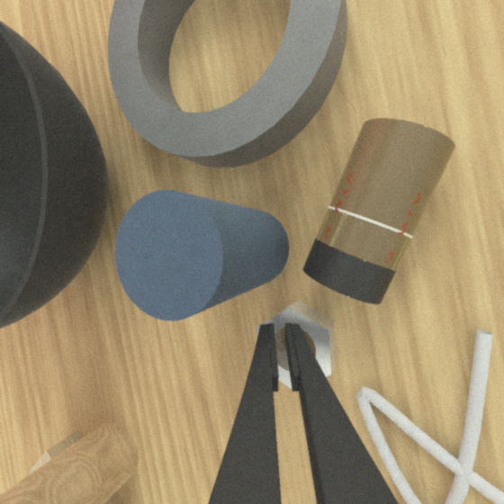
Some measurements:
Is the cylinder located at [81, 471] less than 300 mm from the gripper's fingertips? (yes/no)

Yes

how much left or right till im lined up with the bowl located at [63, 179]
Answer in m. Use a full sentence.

Measured sideways from the fingers, the position of the bowl located at [63, 179] is 0.088 m left.

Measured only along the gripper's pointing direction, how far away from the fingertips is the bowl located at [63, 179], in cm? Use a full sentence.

The axial distance from the jaws to the bowl located at [63, 179] is 2.1 cm.

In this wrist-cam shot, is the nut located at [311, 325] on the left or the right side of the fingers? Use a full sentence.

Relative to the end effector, the nut located at [311, 325] falls on the right.

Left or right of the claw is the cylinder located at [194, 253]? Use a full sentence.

For alignment with the cylinder located at [194, 253], the direction of travel is left.

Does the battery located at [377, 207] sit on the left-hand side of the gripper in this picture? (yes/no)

No

